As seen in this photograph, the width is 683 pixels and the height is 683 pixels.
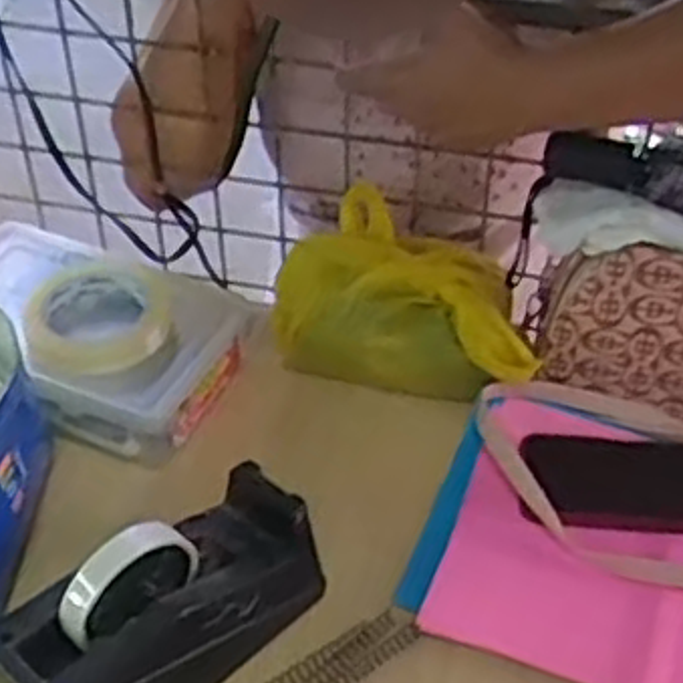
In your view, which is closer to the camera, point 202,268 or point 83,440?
point 83,440

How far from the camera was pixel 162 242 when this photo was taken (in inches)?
40.28

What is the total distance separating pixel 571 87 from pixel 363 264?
0.680 feet

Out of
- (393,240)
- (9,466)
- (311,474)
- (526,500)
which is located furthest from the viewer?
(311,474)

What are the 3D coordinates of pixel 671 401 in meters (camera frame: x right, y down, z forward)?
(0.256, 0.047, 0.863)

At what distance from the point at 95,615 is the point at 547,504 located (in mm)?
333

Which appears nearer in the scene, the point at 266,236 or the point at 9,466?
the point at 9,466

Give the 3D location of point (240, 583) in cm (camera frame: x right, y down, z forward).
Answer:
(-6.1, 14.7, 68.0)

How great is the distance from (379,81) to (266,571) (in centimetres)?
36.1

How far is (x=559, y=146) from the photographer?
2.711ft

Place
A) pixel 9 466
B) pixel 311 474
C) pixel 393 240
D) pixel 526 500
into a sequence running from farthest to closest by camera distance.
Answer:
pixel 311 474 → pixel 393 240 → pixel 526 500 → pixel 9 466

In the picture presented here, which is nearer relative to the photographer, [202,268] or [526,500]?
[526,500]

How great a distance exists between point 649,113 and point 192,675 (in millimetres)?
466

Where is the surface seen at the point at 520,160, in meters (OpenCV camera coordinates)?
(0.145, -0.146, 0.915)

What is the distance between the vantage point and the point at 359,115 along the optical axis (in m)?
0.915

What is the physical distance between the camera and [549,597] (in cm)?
75.6

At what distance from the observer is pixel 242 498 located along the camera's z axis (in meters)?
0.726

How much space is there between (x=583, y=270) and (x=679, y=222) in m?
0.074

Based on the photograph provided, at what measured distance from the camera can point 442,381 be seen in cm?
87.5

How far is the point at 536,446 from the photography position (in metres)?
0.827

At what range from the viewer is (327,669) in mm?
704

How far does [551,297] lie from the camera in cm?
87.4
